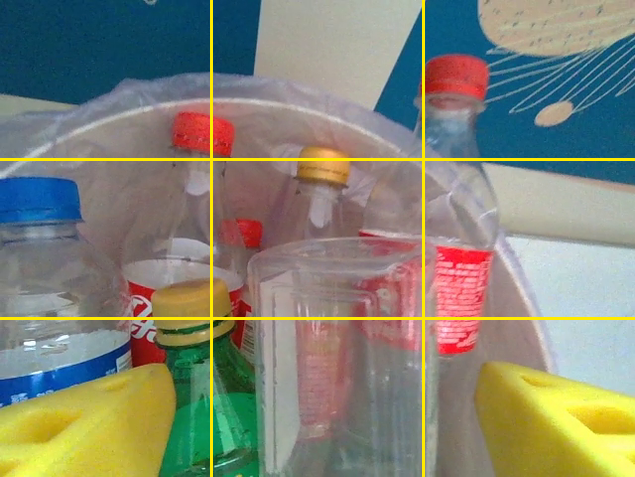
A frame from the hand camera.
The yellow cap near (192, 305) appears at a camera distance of 14.3 centimetres.
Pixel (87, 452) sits 6.2 centimetres from the camera.
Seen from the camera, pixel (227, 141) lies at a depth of 20.1 centimetres.
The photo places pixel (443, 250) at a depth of 16.2 centimetres.
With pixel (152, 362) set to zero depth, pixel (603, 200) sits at 36.9 centimetres.
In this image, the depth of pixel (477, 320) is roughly 17.2 centimetres.
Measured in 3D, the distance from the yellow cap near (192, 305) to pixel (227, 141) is 9.5 centimetres.
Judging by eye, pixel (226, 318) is 15.4 centimetres from the camera.
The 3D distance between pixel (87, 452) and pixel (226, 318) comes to 9.2 centimetres.
